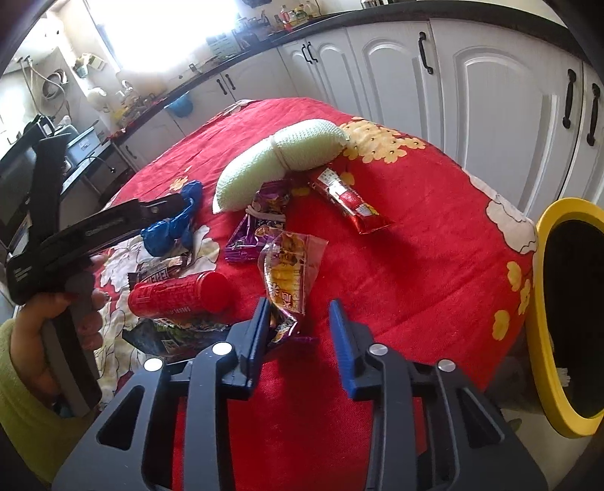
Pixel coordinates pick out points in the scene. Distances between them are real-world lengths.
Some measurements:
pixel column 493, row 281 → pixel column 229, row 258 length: 180mm
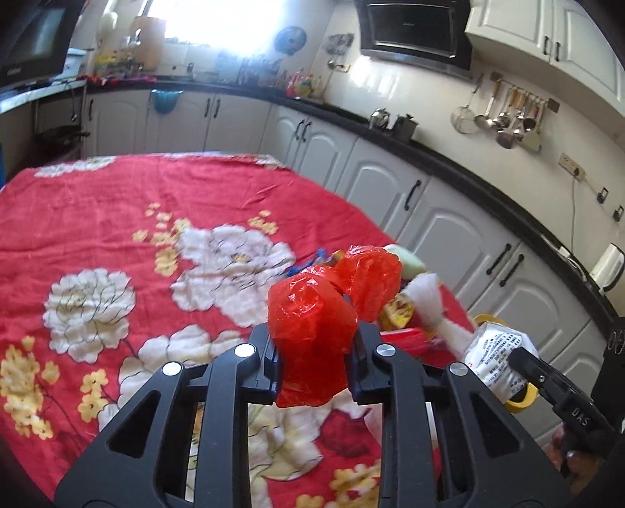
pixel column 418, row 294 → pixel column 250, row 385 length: 259mm
